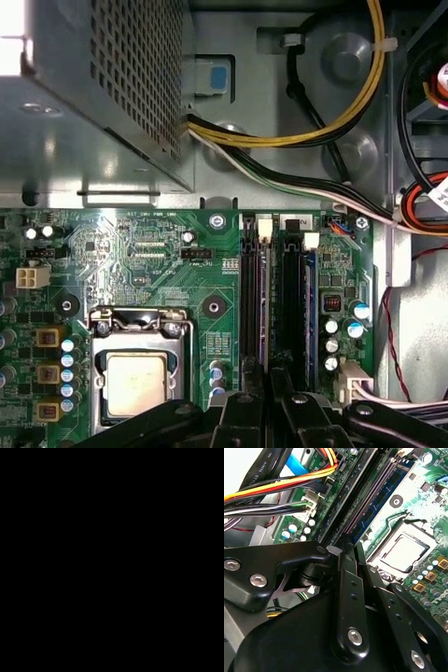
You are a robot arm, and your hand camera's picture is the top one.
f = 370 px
the motherboard located at 140,271 to the spot at 19,287 dist:
2 in
sensor-to-spot at 63,252 distance:
8 in
d(the spot at 445,142, the spot at 191,426):
7 in
dist the spot at 349,362 to the spot at 3,182:
7 in
the motherboard located at 140,271 camera range:
7 in
the spot at 19,287 camera depth:
7 in
